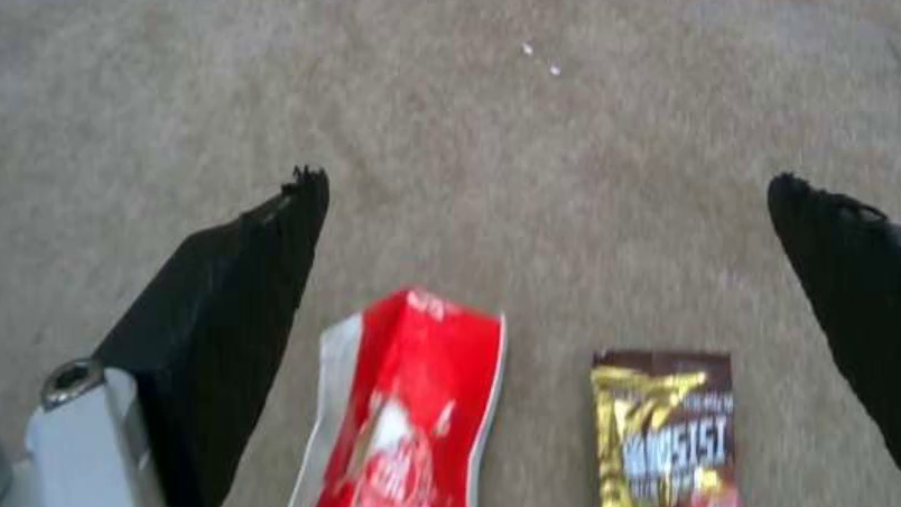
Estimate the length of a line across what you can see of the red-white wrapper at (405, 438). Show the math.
Actual size ≈ 8.1 cm
Opposite edges: (315, 424), (482, 451)
Size in pixels = √((482 − 315)² + (451 − 424)²) = 169 px
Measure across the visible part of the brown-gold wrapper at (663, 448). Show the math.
Actual size ≈ 7.1 cm
Opposite edges: (597, 453), (733, 443)
Size in pixels = √((733 − 597)² + (453 − 443)²) = 136 px
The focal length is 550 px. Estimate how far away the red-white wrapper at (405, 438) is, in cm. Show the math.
Depth = focal length × actual size / size in pixels = 550 × 8.1 / 169 = 26.4 cm
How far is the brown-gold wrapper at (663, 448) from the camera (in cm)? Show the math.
Depth = focal length × actual size / size in pixels = 550 × 7.1 / 136 = 28.7 cm
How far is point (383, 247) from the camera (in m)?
0.350
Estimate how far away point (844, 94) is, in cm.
42.9
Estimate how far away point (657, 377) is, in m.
0.290
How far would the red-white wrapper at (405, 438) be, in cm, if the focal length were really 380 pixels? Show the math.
Depth = focal length × actual size / size in pixels = 380 × 8.1 / 169 = 18.2 cm
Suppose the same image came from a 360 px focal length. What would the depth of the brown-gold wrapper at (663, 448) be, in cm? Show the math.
Depth = focal length × actual size / size in pixels = 360 × 7.1 / 136 = 18.8 cm
